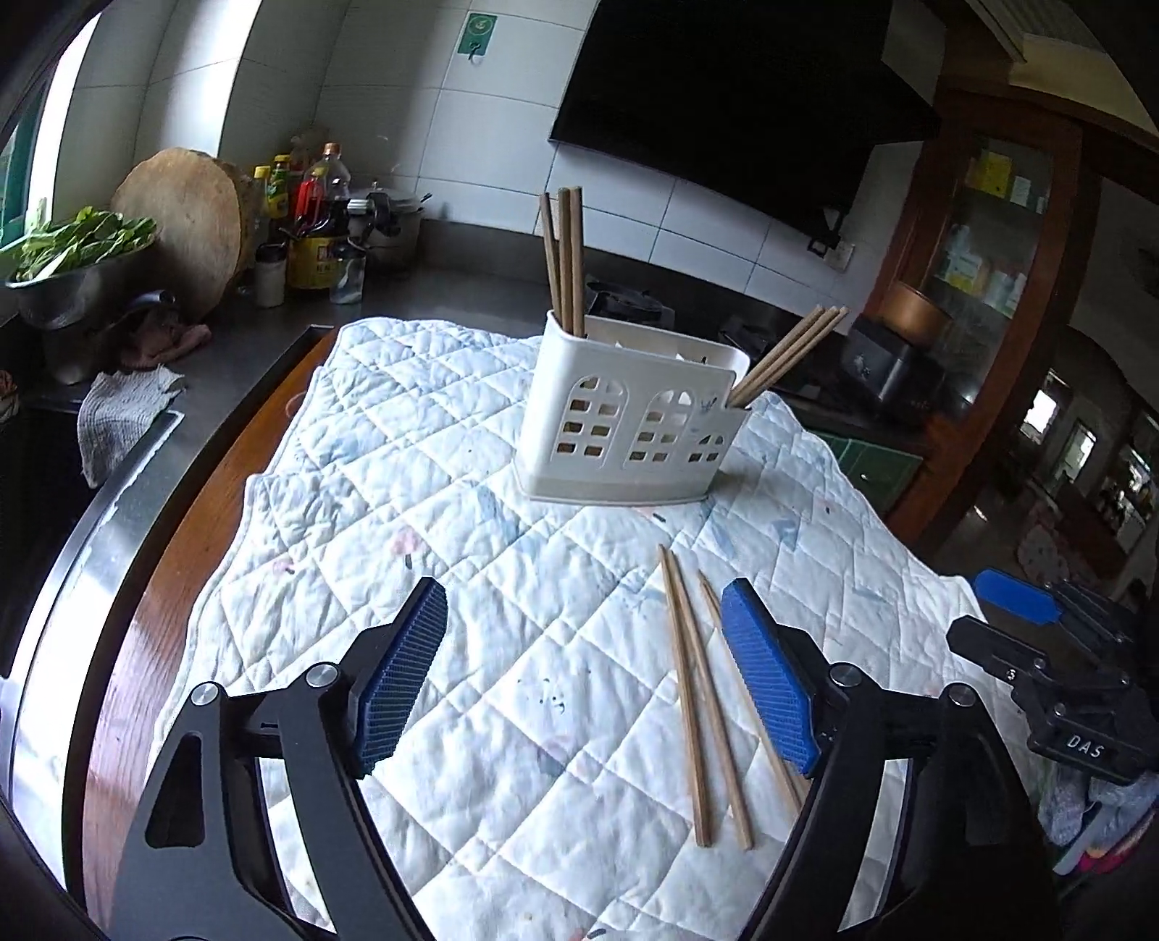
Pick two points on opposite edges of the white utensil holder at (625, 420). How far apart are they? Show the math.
Physical size ~ 15.5 cm
Edges: (617, 503), (652, 327)
Size in the image = sqrt((652 - 617)**2 + (503 - 327)**2) = 179 px
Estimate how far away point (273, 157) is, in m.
0.588
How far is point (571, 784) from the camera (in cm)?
18.9
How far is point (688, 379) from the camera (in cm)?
32.8
